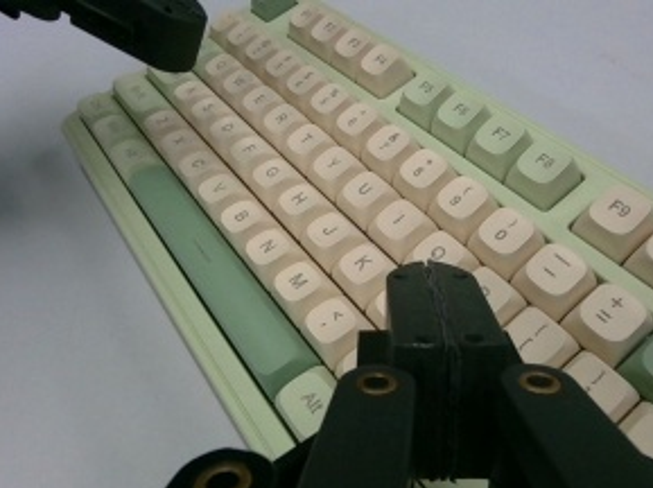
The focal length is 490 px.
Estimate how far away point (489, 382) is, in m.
0.074
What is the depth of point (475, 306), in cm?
8.6
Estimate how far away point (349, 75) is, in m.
0.211
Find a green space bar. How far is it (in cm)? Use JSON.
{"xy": [276, 353], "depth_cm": 14.3}
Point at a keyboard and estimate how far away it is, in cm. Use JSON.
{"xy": [308, 163], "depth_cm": 18.6}
